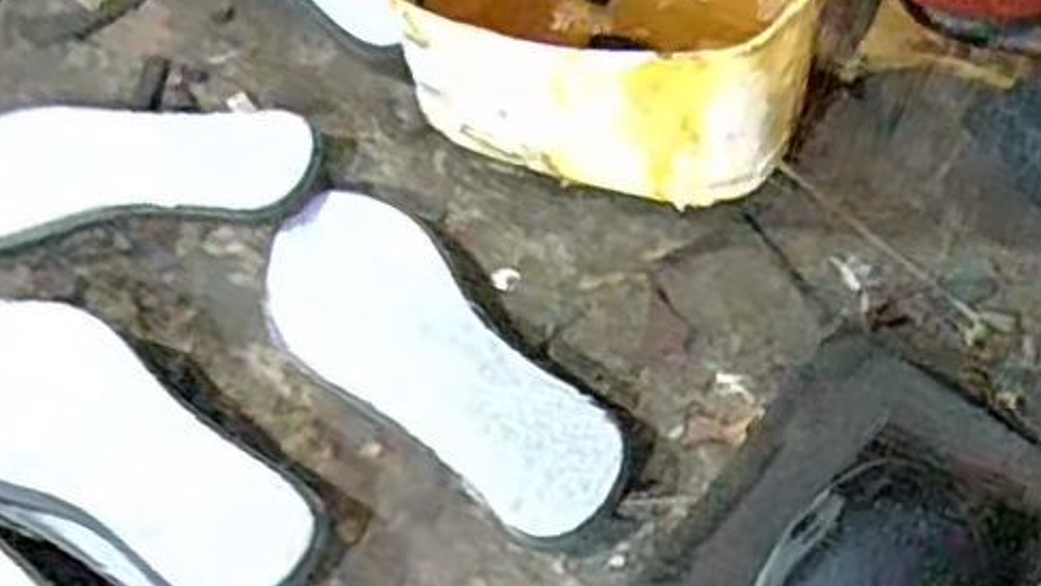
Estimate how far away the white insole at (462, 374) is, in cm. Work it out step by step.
Opposite edges: (286, 220), (591, 522)
Physical size: about 20.9 cm
Apparent size = sqrt((591 - 286)^2 + (522 - 220)^2) = 429 px
Focal length: about 1210 px
Distance from the camera = focal length * physical size / apparent size = 1210 * 20.9 / 429 = 58.9 cm
